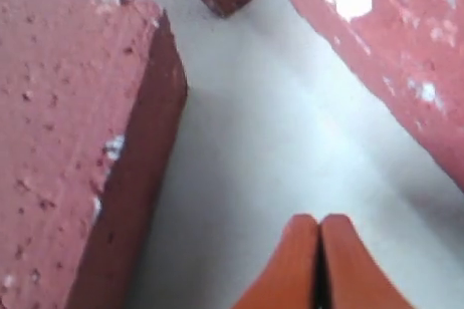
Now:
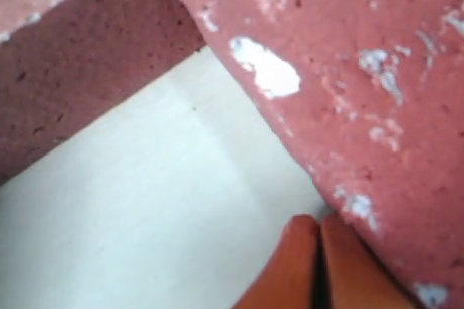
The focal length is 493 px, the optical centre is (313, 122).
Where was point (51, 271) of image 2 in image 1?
[296, 59]
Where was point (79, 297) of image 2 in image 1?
[319, 75]
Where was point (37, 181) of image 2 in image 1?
out of view
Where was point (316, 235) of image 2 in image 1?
on the gripper
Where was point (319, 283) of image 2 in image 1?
on the gripper
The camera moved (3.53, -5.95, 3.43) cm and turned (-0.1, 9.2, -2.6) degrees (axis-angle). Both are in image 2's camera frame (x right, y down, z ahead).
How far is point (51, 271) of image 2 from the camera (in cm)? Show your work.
Match in image 1: (296, 59)
Lens distortion: small
Without the rotation = (296, 59) rotated by (0.1, -9.2, 2.6) degrees = (219, 54)
Parallax in y = 54 - 271 = -217 px
Pixels from centre = 54 - 122 = -68 px
Depth = (focal length * move down - pixels from centre * move ahead) / parallax = (493 * (-5.95) - (-68) * 3.43) / (-217) = (-2933.35 - (-233.24)) / (-217) = -2700.11 / (-217) = 12.4 cm
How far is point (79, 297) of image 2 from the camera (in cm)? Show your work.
Match in image 1: (319, 75)
Lens distortion: small
Without the rotation = (319, 75) rotated by (0.1, -9.2, 2.6) degrees = (242, 72)
Parallax in y = 72 - 297 = -225 px
Pixels from centre = 72 - 122 = -50 px
Depth = (focal length * move down - pixels from centre * move ahead) / parallax = (493 * (-5.95) - (-50) * 3.43) / (-225) = (-2933.35 - (-171.5)) / (-225) = -2761.85 / (-225) = 12.3 cm
